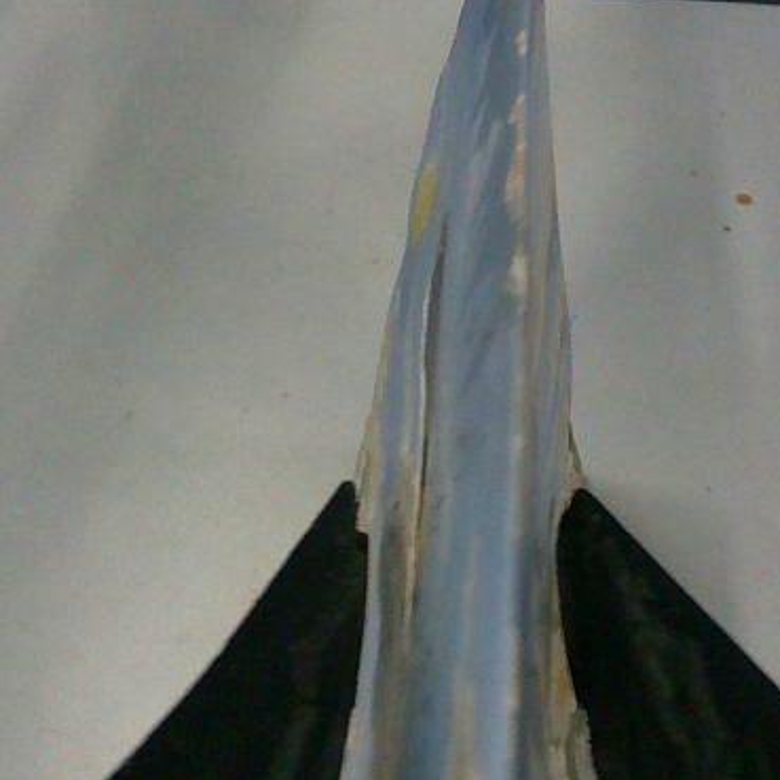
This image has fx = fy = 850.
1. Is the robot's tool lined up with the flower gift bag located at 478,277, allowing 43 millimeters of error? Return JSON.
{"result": true}
